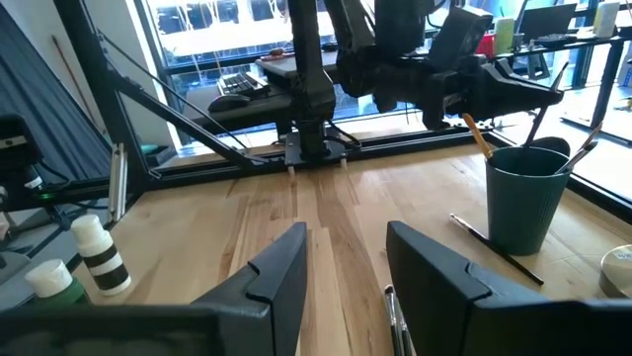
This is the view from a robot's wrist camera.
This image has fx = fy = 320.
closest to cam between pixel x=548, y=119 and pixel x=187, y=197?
pixel x=187, y=197
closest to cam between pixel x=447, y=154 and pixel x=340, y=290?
pixel x=340, y=290
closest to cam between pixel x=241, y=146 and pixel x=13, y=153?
pixel x=13, y=153
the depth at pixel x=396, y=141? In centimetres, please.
71.6
